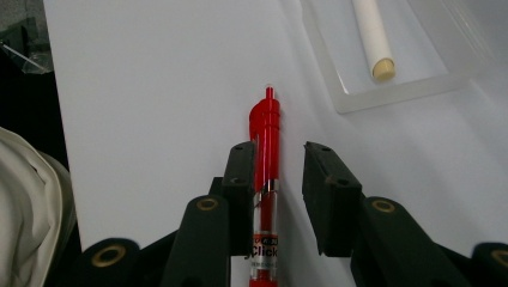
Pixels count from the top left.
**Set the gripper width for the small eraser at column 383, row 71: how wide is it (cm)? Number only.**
1.0

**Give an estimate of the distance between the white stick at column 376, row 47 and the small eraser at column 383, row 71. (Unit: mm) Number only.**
16

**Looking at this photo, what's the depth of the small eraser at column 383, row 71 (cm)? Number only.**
13.6

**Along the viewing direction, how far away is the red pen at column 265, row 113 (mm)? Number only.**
135

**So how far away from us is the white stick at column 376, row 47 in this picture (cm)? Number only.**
14.2

